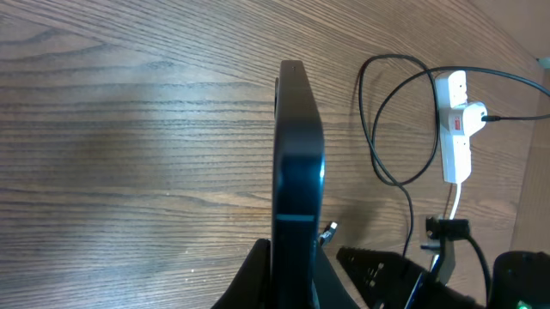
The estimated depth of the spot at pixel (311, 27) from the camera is 33.5 centimetres.
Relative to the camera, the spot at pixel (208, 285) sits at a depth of 30.3 centimetres.
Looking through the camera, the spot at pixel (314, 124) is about 6.1 centimetres away.
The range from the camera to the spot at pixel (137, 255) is 26.1 centimetres.
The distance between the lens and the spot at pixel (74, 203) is 23.0 centimetres.
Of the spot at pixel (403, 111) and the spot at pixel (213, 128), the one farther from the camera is the spot at pixel (403, 111).
